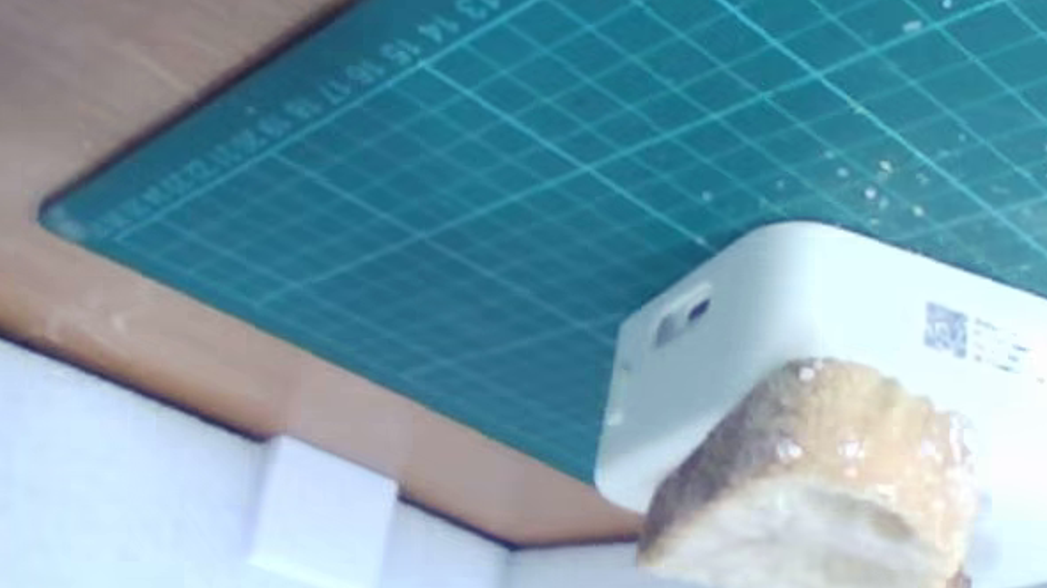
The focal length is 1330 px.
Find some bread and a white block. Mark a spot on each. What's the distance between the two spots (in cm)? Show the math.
Bread: pixel (744, 526), depth ≈ 35.2 cm
White block: pixel (326, 500), depth ≈ 65.7 cm
Offset in the image plane ≈ 12.5 cm
Depth offset = 65.7 − 35.2 = 30.5 cm
Distance = √(offset in the image plane² + depth offset²) = √(12.5² + 30.5²) = 33.0 cm
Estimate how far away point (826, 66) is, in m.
0.296
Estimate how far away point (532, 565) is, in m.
0.722
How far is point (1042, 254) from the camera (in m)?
0.346
